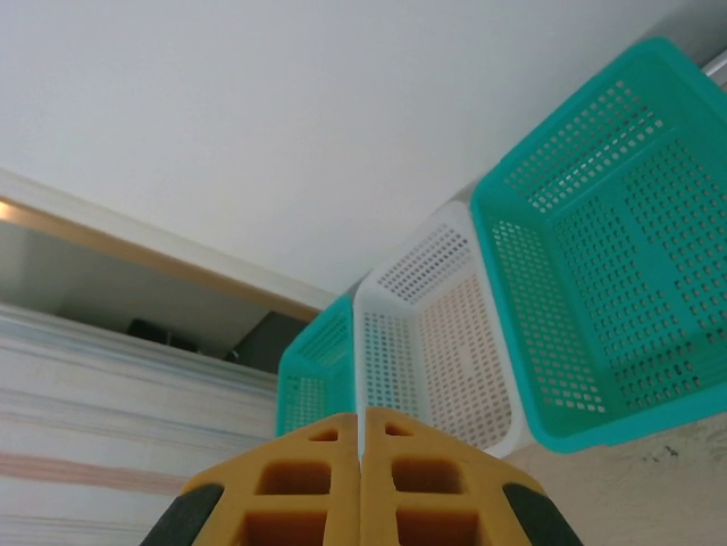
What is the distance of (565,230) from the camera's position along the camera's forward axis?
57.5cm

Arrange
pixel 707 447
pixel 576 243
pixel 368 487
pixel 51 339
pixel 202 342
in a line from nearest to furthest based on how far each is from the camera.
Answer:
1. pixel 368 487
2. pixel 707 447
3. pixel 576 243
4. pixel 51 339
5. pixel 202 342

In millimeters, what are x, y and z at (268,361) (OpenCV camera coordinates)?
(-702, 691, 3409)

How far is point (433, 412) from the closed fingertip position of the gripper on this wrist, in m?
0.595

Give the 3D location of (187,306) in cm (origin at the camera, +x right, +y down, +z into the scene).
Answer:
(-136.9, 28.7, 353.6)

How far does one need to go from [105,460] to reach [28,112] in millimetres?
615

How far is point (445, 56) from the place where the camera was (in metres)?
0.538

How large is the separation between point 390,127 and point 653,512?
1.695 feet

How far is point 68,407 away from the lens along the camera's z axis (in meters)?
0.840

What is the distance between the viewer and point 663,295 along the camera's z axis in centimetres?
44.3

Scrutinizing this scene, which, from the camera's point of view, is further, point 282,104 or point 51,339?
point 51,339

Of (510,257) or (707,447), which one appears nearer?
(707,447)

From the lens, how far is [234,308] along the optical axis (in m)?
3.586

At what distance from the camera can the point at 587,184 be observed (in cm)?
55.8

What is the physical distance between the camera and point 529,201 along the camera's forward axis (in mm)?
593

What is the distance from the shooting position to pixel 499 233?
56.3 cm

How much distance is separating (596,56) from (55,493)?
106.3cm

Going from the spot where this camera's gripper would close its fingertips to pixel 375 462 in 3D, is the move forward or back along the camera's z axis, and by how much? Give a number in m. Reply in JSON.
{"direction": "back", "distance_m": 0.024}

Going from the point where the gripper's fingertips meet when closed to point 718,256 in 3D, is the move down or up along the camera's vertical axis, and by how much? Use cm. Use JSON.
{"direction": "up", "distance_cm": 4.7}

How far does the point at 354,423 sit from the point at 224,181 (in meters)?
0.671

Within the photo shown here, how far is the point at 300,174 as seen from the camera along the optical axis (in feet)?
2.249

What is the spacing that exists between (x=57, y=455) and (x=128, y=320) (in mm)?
3169

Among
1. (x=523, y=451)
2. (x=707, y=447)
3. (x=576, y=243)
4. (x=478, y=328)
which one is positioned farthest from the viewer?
(x=478, y=328)

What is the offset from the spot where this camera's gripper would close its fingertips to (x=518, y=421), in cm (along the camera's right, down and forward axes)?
(14.7, 10.7, 32.3)

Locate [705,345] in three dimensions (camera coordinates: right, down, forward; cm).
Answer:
(31.1, 6.7, 39.9)

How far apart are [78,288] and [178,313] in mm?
727

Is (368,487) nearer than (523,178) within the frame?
Yes
